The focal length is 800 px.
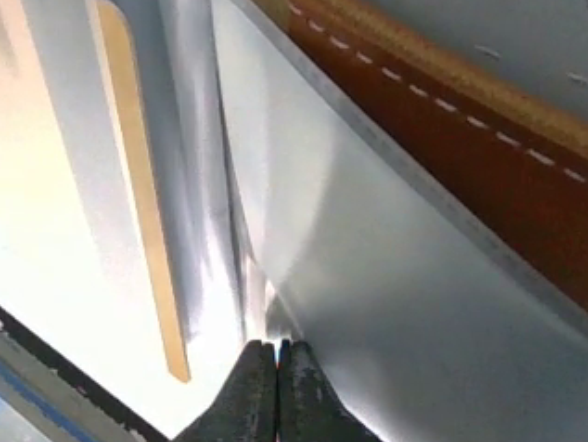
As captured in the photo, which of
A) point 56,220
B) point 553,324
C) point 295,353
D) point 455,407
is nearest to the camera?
point 553,324

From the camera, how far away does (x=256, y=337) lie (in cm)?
14.3

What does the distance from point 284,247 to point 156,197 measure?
20 millimetres

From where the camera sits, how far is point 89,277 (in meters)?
0.172

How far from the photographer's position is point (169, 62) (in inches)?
3.92

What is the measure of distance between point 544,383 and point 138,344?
0.441 feet

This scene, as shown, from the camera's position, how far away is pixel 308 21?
0.087 meters

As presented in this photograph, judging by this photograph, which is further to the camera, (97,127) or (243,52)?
(97,127)

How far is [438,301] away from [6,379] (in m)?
0.312

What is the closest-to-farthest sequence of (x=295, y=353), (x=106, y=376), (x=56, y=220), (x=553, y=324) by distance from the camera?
(x=553, y=324)
(x=295, y=353)
(x=56, y=220)
(x=106, y=376)

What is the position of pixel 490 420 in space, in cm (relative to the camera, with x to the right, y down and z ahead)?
(2.6, 2.6, 10.3)

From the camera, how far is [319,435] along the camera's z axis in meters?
0.095

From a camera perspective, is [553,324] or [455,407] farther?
[455,407]

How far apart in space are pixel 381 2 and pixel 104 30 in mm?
35

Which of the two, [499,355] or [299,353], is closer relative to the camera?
[499,355]

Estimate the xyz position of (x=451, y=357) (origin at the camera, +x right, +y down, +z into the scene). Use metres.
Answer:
(0.020, 0.017, 0.101)

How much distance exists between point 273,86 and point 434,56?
0.070 feet

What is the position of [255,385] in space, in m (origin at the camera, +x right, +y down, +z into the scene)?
(-0.006, 0.024, 0.114)

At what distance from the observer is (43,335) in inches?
10.91

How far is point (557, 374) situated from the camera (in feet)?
0.293

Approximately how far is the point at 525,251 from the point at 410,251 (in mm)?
14

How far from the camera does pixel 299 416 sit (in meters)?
0.102

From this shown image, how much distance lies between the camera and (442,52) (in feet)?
0.263
